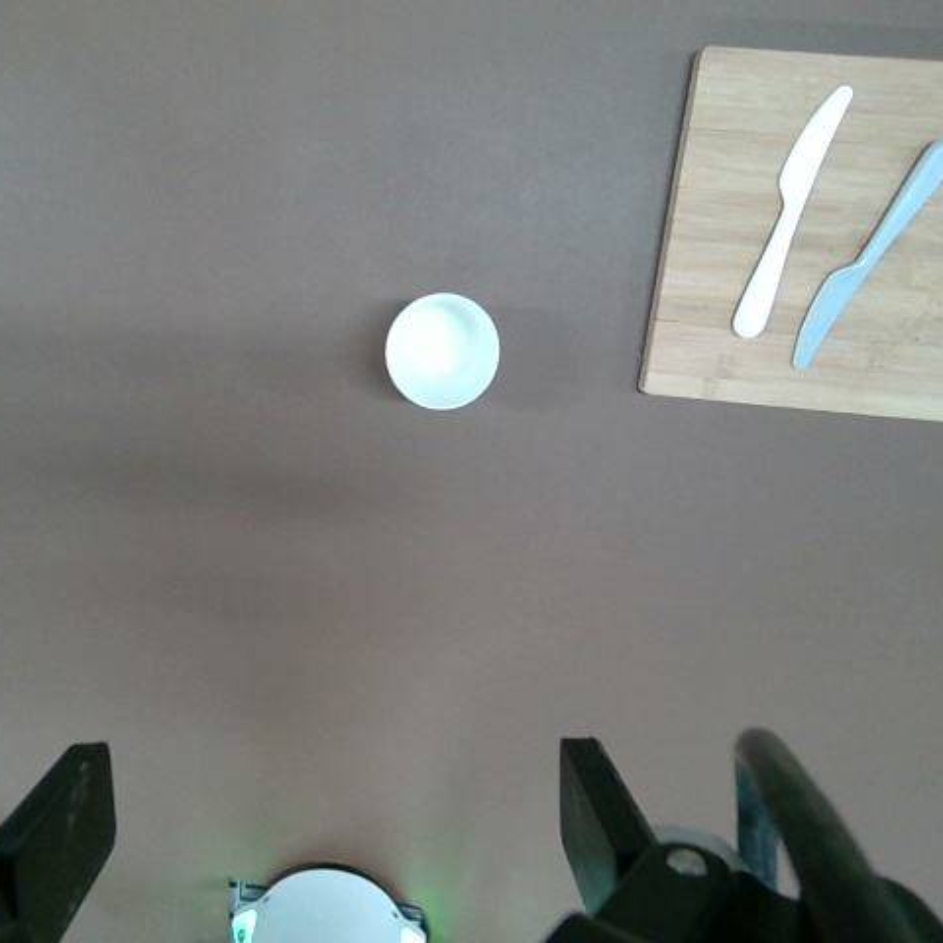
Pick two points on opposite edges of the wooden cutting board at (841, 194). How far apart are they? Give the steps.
Physical span ≈ 23.9 cm
Endpoints: (824, 409), (853, 58)
Span in pixels = √((853 - 824)² + (409 - 58)²) = 352 px
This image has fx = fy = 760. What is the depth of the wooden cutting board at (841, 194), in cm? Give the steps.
Distance = focal length · physical span / span in pixels = 760 · 23.9 / 352 = 51.6 cm
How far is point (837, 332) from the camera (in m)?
0.553
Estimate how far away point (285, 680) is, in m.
0.669
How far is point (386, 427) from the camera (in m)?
0.606
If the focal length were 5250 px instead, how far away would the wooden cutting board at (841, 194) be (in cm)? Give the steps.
Distance = focal length · physical span / span in pixels = 5250 · 23.9 / 352 = 356.5 cm
